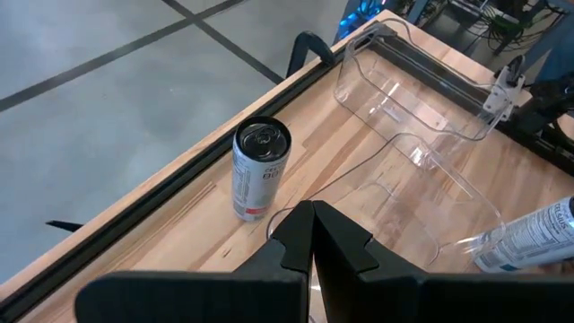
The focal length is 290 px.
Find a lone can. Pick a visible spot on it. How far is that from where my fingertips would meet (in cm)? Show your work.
Where the fingertips would meet: pixel (315, 214), depth ≈ 11.0 cm
Lone can: pixel (260, 170), depth ≈ 27.9 cm
Forward = object depth − fingertip depth = 27.9 − 11.0 = 16.9 cm
Right of the fingertips ≈ -3.7 cm
Down from the fingertips ≈ -1.2 cm
Total distance = √(forward² + right² + down²) = √(16.9² + (-3.7)² + (-1.2)²) = 17.3 cm
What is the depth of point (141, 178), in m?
1.31
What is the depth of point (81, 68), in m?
1.59
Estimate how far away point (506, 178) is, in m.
0.52
